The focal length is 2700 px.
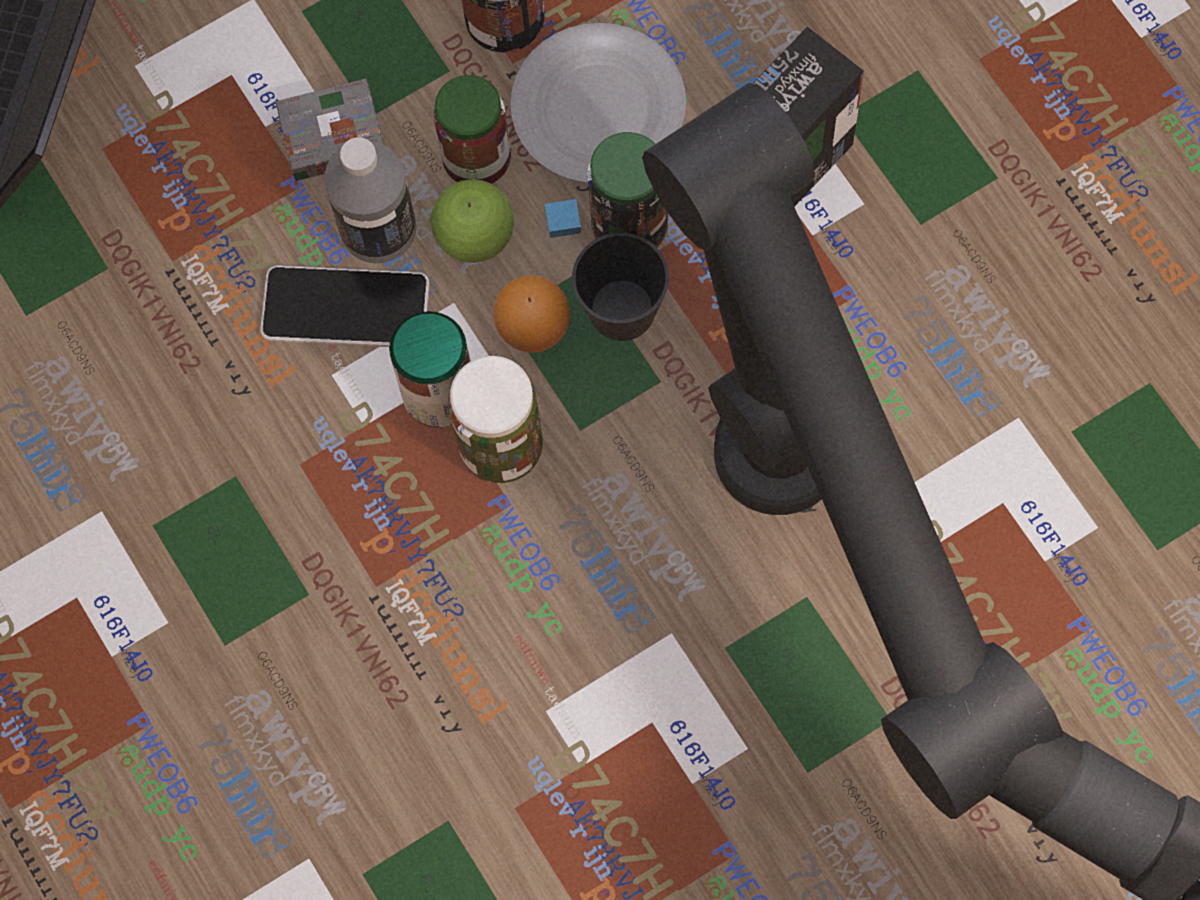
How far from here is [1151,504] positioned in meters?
2.341

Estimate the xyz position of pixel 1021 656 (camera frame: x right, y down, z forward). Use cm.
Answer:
(36.0, 17.6, 230.3)

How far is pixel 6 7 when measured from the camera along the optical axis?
250.8cm

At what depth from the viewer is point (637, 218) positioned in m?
2.336

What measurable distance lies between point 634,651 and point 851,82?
1.709 feet

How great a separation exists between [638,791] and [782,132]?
63.3cm

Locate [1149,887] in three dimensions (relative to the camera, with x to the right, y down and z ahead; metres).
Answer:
(0.383, 0.305, 1.879)

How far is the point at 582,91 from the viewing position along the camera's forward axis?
2475 mm

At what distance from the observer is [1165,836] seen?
1846 mm

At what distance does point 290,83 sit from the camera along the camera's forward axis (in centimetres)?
249.0

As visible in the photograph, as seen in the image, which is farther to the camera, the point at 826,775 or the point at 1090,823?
the point at 826,775

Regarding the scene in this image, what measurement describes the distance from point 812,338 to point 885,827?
1.788 feet

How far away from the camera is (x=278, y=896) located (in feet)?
7.404

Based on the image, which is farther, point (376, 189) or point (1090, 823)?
point (376, 189)

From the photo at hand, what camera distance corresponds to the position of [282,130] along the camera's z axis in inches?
96.33

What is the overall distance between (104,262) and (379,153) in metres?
0.298

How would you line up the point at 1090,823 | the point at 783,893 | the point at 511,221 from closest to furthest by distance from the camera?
the point at 1090,823
the point at 783,893
the point at 511,221
